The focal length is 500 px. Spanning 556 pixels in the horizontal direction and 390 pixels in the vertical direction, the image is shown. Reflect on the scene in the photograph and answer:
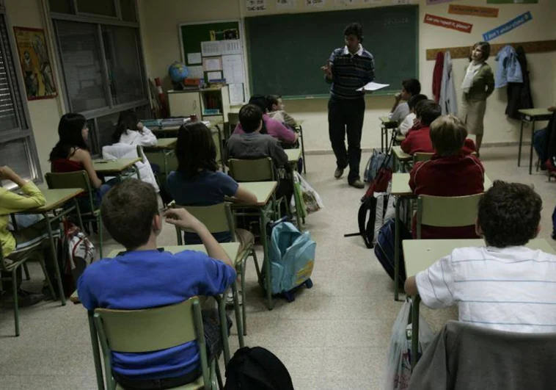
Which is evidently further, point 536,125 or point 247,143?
point 536,125

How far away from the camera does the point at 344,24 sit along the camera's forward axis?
23.2ft

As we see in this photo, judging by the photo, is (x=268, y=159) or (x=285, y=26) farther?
(x=285, y=26)

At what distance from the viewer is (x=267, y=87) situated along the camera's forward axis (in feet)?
24.7

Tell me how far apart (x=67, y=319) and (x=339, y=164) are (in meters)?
3.71

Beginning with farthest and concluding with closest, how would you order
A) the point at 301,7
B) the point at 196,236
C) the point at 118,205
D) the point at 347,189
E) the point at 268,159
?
the point at 301,7 > the point at 347,189 > the point at 268,159 > the point at 196,236 > the point at 118,205

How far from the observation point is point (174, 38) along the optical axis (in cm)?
749

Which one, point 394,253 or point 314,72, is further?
point 314,72

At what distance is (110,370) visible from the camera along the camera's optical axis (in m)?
1.59

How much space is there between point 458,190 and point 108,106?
469cm

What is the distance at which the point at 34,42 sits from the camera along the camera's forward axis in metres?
4.73

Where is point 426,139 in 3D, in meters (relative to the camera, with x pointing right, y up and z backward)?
(1.10, 0.41, -3.74)

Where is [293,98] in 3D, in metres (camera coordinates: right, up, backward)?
(0.22, 1.44, -7.50)

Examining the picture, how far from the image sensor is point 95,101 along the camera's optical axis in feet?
19.2

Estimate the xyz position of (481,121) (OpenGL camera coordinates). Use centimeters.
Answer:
(265, 96, -656)

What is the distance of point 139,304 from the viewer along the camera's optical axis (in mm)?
1471

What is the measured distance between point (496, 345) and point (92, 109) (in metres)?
5.40

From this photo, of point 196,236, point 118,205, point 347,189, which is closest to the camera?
point 118,205

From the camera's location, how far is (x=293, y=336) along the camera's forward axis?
271 centimetres

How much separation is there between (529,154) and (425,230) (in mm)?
4429

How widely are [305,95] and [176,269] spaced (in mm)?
6258

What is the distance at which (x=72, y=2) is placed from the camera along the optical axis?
5.41 metres

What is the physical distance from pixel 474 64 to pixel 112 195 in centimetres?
594
